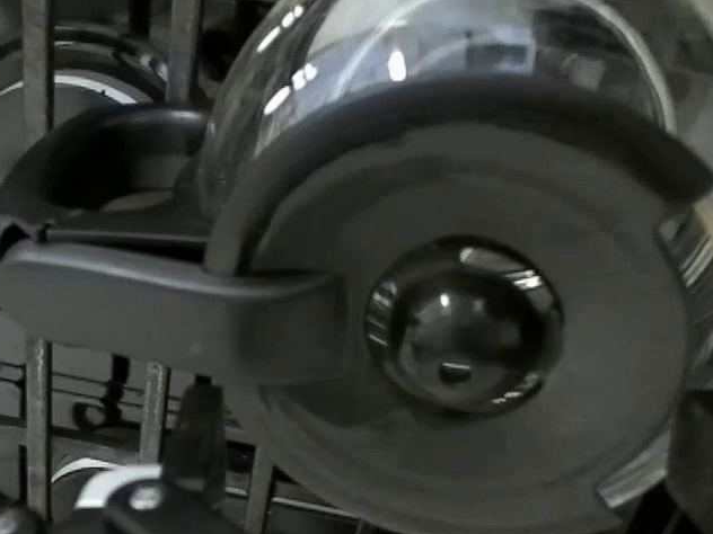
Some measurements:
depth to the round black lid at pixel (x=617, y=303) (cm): 16
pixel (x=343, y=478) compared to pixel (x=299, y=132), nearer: pixel (x=299, y=132)
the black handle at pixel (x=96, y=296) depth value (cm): 17
